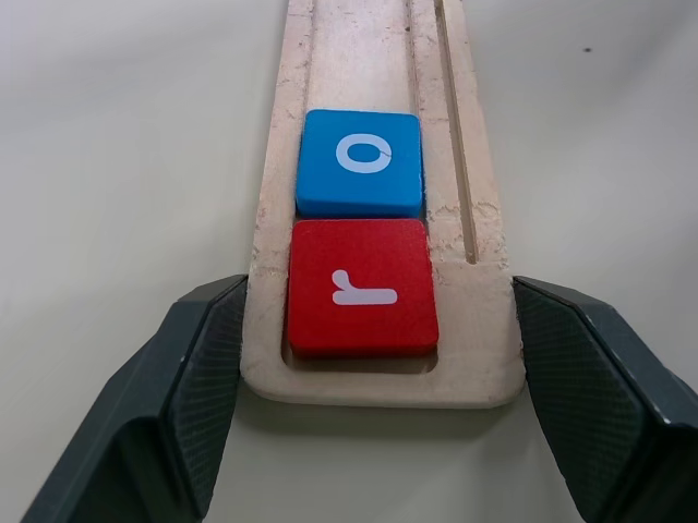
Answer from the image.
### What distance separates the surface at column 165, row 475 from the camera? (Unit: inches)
2.4 in

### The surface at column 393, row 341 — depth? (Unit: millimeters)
86 mm

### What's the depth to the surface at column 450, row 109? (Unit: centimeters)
12.7 cm

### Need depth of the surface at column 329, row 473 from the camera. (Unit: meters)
0.090 m

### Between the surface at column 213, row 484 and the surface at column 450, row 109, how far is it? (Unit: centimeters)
11.3 cm

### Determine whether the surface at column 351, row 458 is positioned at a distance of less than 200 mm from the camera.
yes

